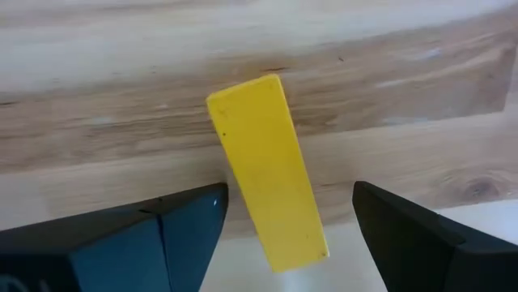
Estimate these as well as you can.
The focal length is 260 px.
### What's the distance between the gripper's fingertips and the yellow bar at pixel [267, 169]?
23 mm

